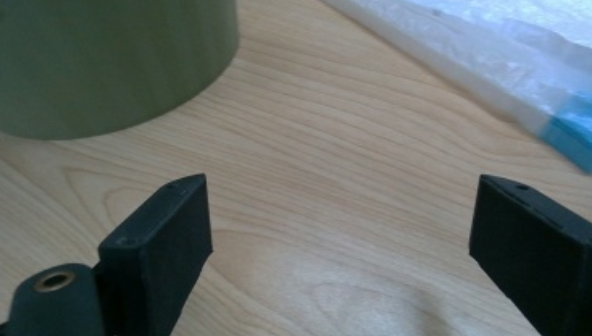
How far away does the bag seen at column 534, row 54 sit from the point where this was shot (cm)? Answer in JSON.
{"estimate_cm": 16.6}
What's the depth of the point at column 73, row 247 in this frame (cm)? Answer in JSON.
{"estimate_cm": 14.0}
In this image, which is closer: the point at column 45, row 262 or the point at column 281, row 333? Answer in JSON.
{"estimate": "point at column 281, row 333"}
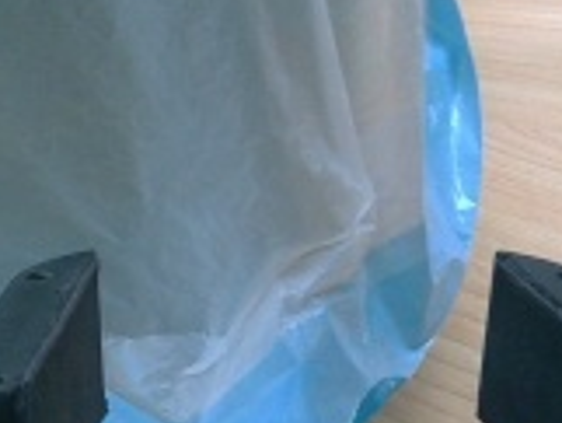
How far away does the point at column 172, row 277 sit from the point where this was shot (cm)? Answer in JSON.
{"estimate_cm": 15.0}
What's the depth of the point at column 218, row 375 in this frame (cm)? Answer in JSON.
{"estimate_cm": 15.5}
In this image, which is closer: the point at column 490, row 103 or the point at column 253, row 99? Answer in JSON.
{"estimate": "point at column 253, row 99"}
